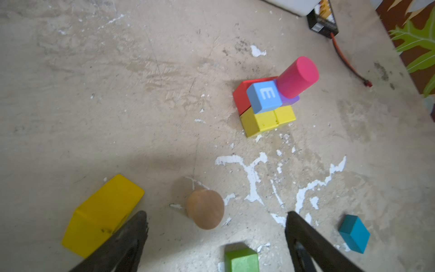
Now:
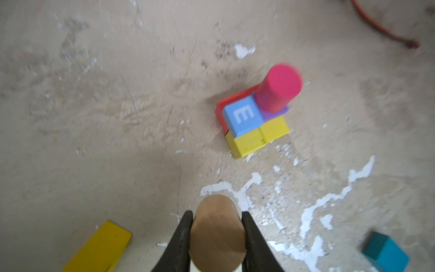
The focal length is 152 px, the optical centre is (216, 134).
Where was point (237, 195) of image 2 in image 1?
[247, 169]
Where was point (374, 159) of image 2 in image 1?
[346, 159]
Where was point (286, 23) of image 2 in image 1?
[289, 41]
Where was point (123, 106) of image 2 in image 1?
[147, 66]
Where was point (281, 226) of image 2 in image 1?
[281, 202]
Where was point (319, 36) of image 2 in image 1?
[311, 58]
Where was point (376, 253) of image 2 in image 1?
[349, 228]
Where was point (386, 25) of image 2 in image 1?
[353, 66]
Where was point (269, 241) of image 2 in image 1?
[271, 213]
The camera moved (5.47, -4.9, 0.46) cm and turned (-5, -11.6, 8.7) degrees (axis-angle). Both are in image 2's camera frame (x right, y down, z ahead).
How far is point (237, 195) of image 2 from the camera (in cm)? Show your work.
Same point in image 1: (247, 169)
Lens distortion: small
Without the rotation = (247, 169) rotated by (5, 11.6, -8.7) degrees = (284, 149)
Disparity in x = 284 − 237 = 47 px
Pixels from centre = 284 − 216 = 68 px
Depth = (focal length × move right − pixels from centre × move ahead) / disparity = (152 × 5.47 − 68 × 0.46) / 47 = (831.44 − 31.28) / 47 = 800.16 / 47 = 17.0 cm
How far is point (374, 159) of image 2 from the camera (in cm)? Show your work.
Same point in image 1: (346, 159)
Lens distortion: small
Without the rotation = (346, 159) rotated by (5, 11.6, -8.7) degrees = (412, 123)
Disparity in x = 412 − 374 = 38 px
Pixels from centre = 412 − 216 = 196 px
Depth = (focal length × move right − pixels from centre × move ahead) / disparity = (152 × 5.47 − 196 × 0.46) / 38 = (831.44 − 90.16) / 38 = 741.28 / 38 = 19.5 cm
